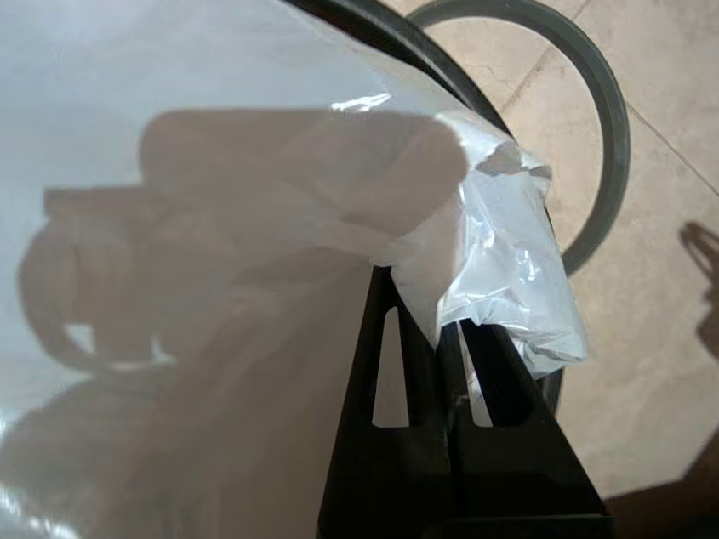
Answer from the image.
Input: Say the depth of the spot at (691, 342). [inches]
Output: Approximately 20.5 inches.
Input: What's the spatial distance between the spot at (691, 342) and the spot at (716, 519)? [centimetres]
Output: About 17.5 centimetres.
